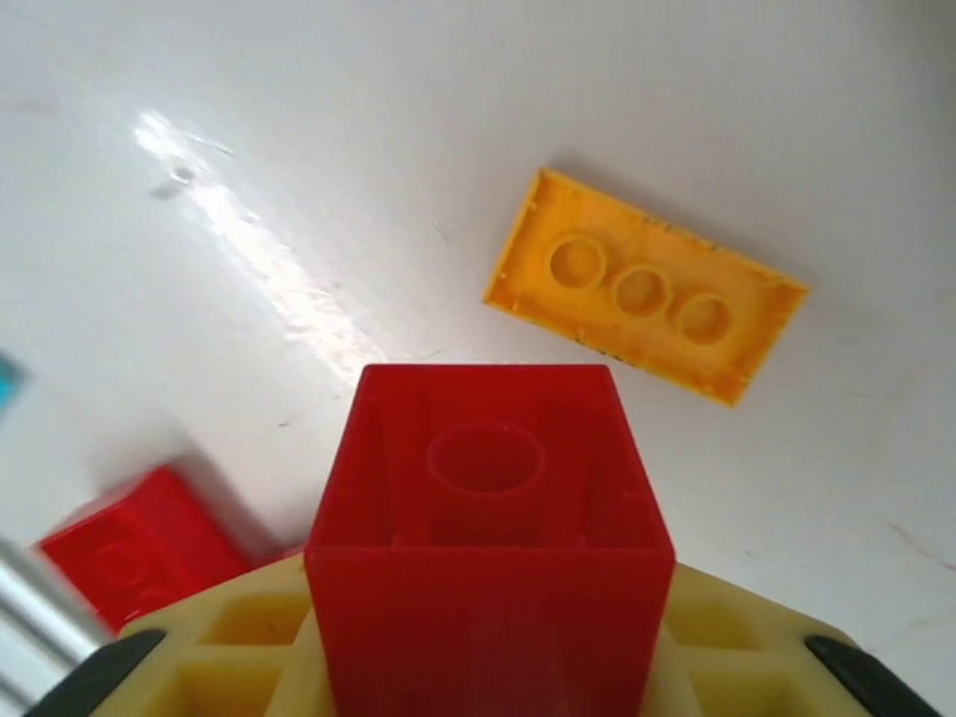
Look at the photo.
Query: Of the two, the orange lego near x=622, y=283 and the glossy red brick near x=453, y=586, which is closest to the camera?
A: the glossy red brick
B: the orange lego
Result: A
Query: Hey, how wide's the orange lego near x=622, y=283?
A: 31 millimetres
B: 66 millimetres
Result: A
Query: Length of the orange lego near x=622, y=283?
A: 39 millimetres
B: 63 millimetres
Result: B
